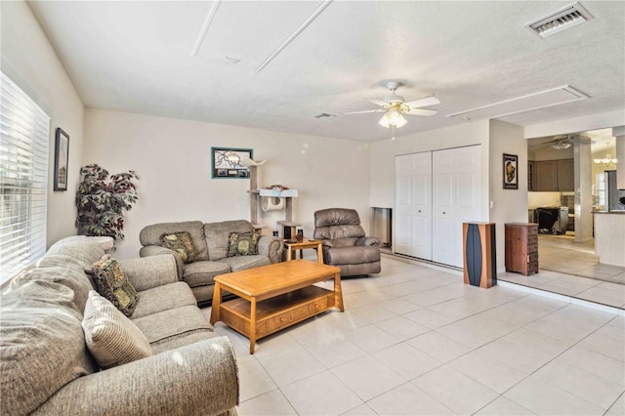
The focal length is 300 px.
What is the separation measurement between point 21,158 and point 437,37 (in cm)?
294

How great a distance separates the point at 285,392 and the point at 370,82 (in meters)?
2.80

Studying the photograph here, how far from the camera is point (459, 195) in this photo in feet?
16.4

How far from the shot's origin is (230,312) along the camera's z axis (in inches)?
112

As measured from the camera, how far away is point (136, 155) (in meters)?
4.29

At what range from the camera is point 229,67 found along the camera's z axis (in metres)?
2.72

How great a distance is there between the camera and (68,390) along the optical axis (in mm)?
978

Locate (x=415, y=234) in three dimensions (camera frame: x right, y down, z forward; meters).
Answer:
(1.97, 0.51, 5.79)

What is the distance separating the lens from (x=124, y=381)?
3.49 ft

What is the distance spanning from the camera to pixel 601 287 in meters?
4.03

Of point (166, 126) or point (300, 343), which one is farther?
point (166, 126)

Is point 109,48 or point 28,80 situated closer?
point 28,80

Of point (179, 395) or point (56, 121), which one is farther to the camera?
point (56, 121)

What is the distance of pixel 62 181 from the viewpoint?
288 cm

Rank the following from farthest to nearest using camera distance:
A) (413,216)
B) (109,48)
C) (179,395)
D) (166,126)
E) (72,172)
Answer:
(413,216)
(166,126)
(72,172)
(109,48)
(179,395)

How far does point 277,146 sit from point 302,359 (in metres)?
3.90

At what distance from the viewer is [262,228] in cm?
512

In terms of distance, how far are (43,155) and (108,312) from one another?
176 cm

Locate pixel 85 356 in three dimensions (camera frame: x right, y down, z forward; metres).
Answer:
(-0.88, 0.58, 1.18)

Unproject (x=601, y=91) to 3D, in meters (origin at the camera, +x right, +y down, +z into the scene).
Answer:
(3.21, -1.30, 3.37)

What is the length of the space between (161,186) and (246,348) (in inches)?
115

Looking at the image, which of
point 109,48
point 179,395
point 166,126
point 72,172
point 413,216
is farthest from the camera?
point 413,216

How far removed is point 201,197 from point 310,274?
2543 mm
